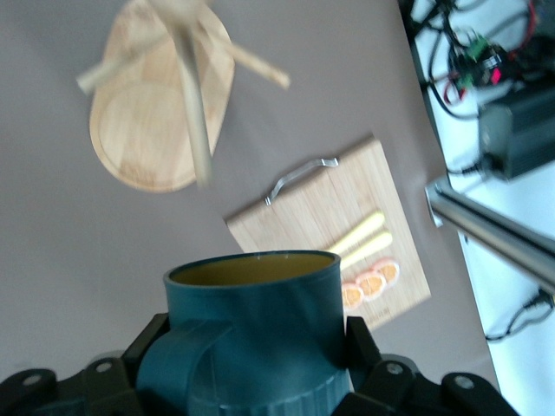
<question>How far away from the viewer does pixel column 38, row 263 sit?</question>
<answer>16.7in</answer>
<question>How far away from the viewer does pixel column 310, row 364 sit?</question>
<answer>4.6in</answer>
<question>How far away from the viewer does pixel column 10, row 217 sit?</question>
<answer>15.5in</answer>
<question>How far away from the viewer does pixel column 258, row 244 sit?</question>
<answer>18.9in</answer>
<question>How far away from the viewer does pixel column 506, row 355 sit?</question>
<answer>32.1in</answer>
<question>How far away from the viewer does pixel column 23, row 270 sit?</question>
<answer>16.6in</answer>
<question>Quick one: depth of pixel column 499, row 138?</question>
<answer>19.5in</answer>
